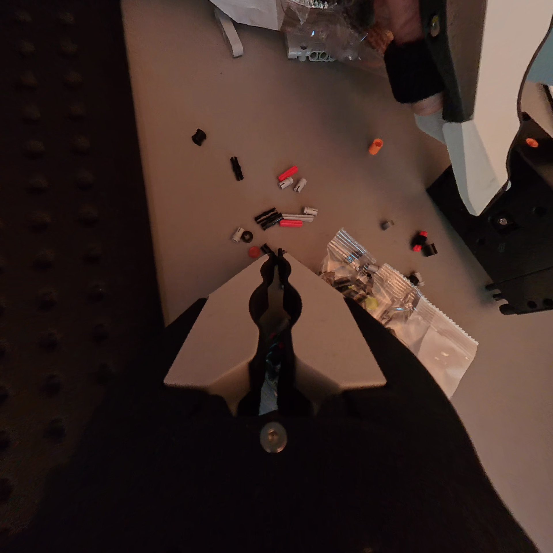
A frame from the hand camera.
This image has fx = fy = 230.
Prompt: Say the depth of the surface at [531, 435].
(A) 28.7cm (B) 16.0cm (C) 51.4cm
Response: (B)

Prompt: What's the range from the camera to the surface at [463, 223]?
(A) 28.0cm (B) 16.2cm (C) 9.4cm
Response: (B)

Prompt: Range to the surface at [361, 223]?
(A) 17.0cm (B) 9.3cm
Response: (A)

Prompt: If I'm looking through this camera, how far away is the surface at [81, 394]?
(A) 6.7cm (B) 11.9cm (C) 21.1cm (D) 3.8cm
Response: (B)

